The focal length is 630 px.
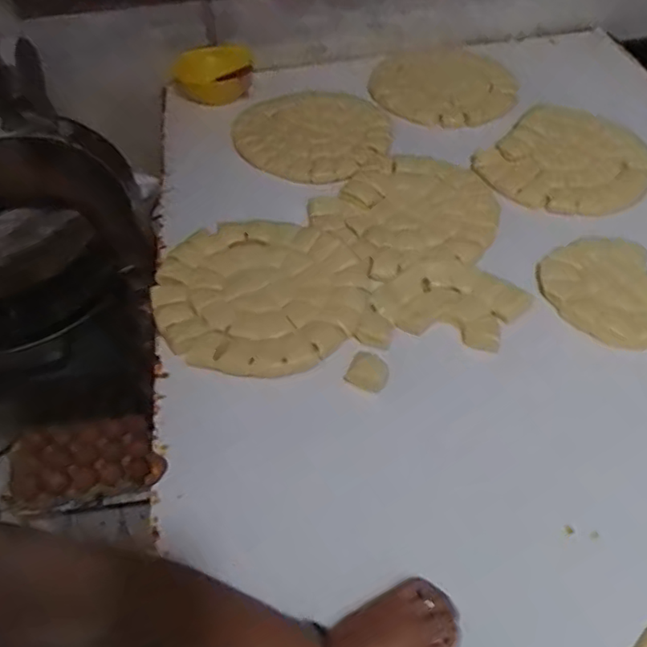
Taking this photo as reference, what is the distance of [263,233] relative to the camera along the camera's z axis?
959 millimetres

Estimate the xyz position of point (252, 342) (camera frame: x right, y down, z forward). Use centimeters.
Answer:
(-9.2, 2.5, 82.2)

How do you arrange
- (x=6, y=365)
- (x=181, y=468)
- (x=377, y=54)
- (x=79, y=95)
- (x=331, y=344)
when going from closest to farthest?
(x=181, y=468), (x=331, y=344), (x=6, y=365), (x=79, y=95), (x=377, y=54)

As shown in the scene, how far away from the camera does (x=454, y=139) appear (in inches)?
44.51

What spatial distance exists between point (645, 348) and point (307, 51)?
3.324 ft

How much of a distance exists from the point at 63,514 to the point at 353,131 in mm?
871

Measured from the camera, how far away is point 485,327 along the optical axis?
32.69 inches

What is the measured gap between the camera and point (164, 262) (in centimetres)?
92.6

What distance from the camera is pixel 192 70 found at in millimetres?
1373

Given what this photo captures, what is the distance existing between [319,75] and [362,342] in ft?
2.844

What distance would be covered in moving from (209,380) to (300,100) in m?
0.639

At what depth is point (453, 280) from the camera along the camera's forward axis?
886 mm

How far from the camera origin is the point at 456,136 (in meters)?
1.139

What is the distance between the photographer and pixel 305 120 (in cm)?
115.2

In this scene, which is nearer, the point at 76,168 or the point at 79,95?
the point at 76,168

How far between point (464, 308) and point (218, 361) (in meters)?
0.334

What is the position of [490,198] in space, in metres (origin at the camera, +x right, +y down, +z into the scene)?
(0.272, -0.203, 1.026)

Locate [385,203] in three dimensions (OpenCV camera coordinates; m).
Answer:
(0.098, -0.189, 0.994)

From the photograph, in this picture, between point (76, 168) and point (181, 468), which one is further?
point (76, 168)

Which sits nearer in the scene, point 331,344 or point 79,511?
point 331,344

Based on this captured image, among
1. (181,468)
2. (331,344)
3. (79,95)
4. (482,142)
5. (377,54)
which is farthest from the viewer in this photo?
(377,54)

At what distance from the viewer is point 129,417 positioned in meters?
1.254

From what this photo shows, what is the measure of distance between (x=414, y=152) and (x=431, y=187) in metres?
0.102
